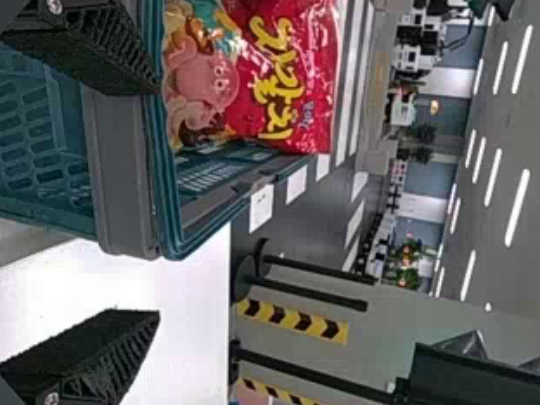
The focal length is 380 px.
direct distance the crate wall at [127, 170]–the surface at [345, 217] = 6.49m
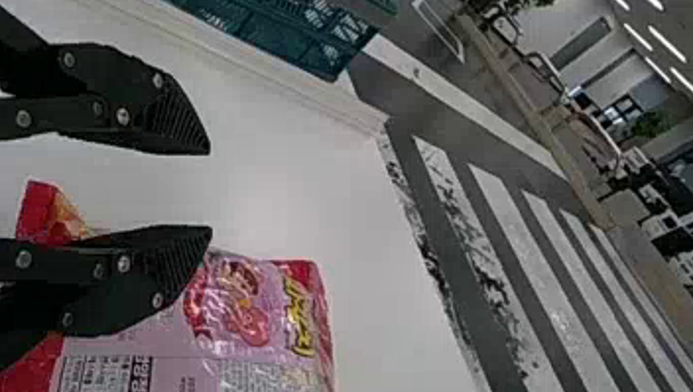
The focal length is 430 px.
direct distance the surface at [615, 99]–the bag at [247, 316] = 12.92m
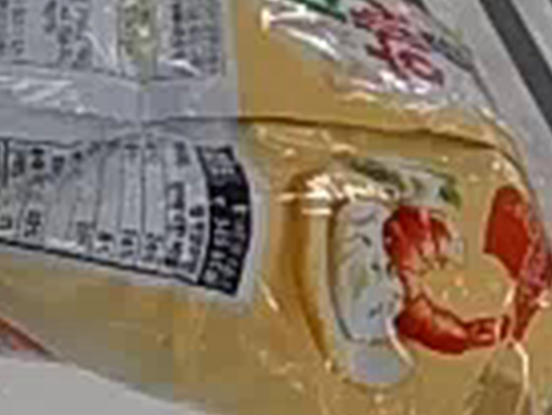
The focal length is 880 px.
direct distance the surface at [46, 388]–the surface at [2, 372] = 0.02m
